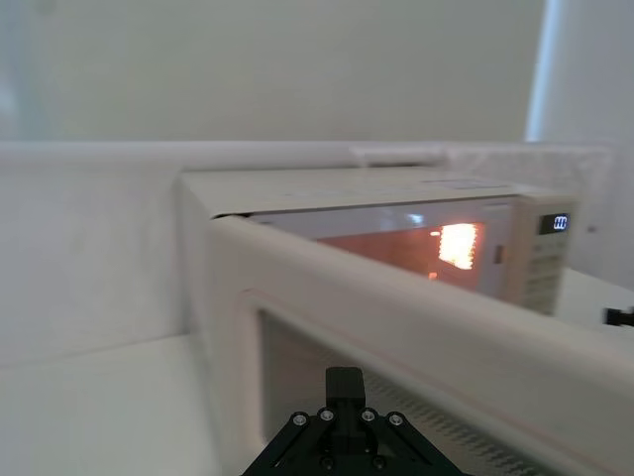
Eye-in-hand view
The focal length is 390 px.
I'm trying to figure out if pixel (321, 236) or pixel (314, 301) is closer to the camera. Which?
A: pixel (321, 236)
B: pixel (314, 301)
B: pixel (314, 301)
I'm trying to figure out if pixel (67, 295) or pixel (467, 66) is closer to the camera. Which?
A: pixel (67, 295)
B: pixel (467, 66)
A: pixel (67, 295)
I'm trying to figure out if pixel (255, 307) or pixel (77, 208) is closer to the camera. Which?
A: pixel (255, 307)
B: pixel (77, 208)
A: pixel (255, 307)
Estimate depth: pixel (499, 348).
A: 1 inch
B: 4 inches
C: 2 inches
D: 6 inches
D: 6 inches
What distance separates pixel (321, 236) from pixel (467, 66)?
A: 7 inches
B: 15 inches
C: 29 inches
C: 29 inches
